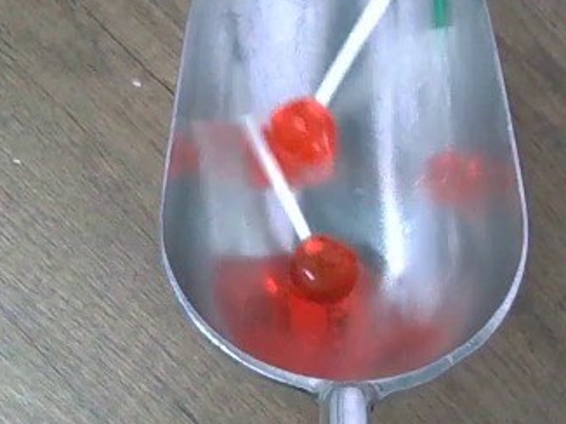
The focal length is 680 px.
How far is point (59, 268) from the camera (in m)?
0.229
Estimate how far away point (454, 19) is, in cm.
13.6
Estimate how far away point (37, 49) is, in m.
0.238
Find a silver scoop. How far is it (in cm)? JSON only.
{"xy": [365, 23], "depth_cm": 13.5}
